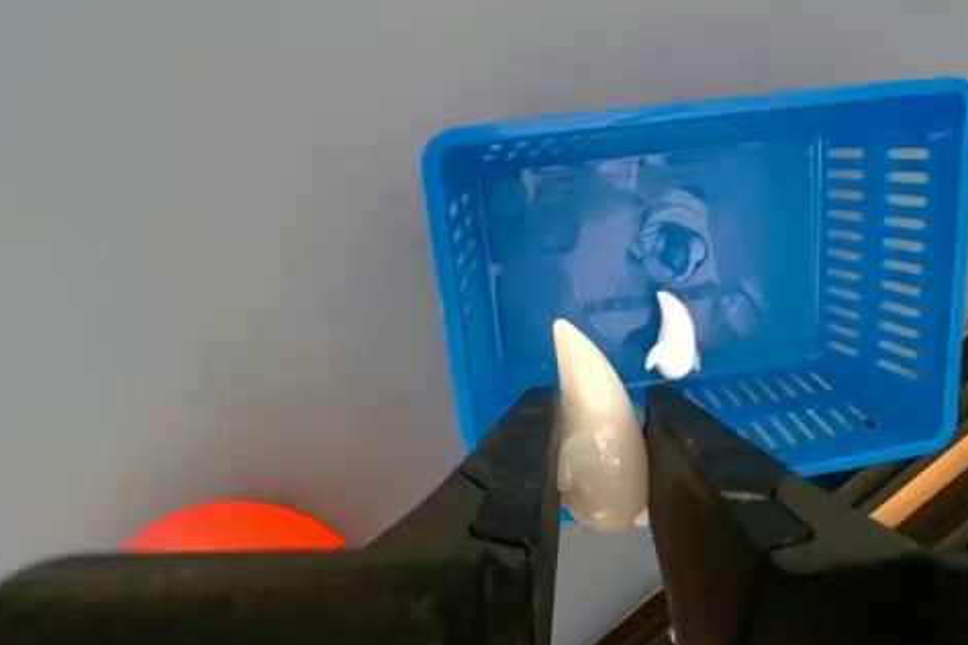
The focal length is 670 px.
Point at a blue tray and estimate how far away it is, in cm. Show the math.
Pixel: (893, 256)
Edge pixels: (444, 319), (967, 266)
Size in the image = sqrt((967 - 444)**2 + (319 - 266)**2) = 526 px
Actual size ~ 15.2 cm
Distance = focal length * actual size / size in the image = 670 * 15.2 / 526 = 19.4 cm
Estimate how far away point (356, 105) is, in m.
0.208
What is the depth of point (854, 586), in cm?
4.8
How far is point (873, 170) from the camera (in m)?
0.214
